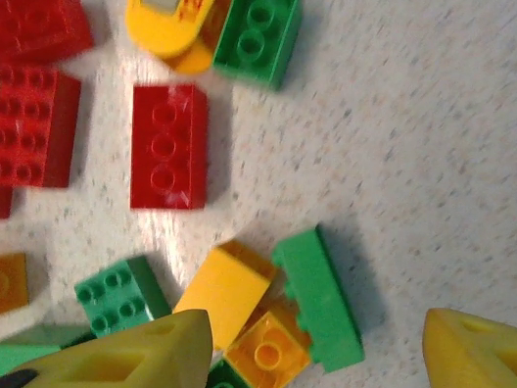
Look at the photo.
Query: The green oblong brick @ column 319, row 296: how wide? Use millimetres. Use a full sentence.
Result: The green oblong brick @ column 319, row 296 is approximately 21 mm in width.
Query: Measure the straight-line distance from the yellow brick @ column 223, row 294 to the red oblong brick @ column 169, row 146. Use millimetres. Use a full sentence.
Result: The 3D distance between the yellow brick @ column 223, row 294 and the red oblong brick @ column 169, row 146 comes to 77 mm.
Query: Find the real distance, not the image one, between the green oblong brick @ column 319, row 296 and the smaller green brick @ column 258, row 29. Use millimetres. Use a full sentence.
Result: The straight-line distance between the green oblong brick @ column 319, row 296 and the smaller green brick @ column 258, row 29 is 130 mm.
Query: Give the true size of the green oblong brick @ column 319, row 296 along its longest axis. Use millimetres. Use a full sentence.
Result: The maximum extent of the green oblong brick @ column 319, row 296 is roughly 63 mm.
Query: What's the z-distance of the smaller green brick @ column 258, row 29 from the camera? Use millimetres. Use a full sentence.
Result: The photo places the smaller green brick @ column 258, row 29 at a depth of 187 mm.
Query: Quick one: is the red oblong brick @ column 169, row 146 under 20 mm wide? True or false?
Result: false
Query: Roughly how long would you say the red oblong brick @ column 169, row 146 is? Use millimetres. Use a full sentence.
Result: At full length, the red oblong brick @ column 169, row 146 measures close to 61 mm.
